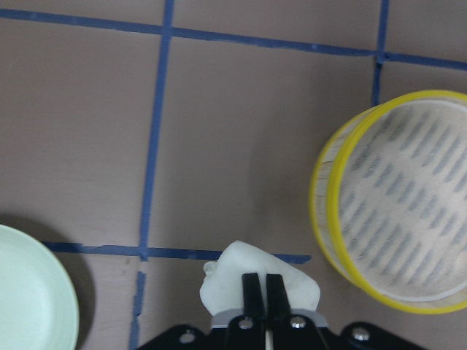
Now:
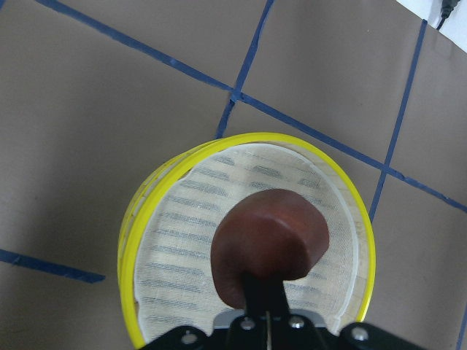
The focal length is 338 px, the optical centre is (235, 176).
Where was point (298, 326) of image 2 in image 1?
on the gripper
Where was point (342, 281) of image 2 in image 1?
out of view
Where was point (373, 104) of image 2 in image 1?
out of view
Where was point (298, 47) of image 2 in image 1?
out of view
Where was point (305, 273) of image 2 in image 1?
moved
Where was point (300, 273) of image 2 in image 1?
moved
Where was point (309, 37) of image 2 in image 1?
out of view
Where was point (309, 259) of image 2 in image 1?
moved
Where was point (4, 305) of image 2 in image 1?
hidden
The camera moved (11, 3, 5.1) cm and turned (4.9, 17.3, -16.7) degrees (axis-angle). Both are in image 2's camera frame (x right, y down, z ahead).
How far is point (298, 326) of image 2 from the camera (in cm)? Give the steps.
Same point in image 1: it moves with the camera, so can't triangulate
Depth ≈ 11.2 cm
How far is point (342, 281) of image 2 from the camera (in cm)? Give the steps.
Same point in image 1: out of view, so can't triangulate
Depth ≈ 33.0 cm
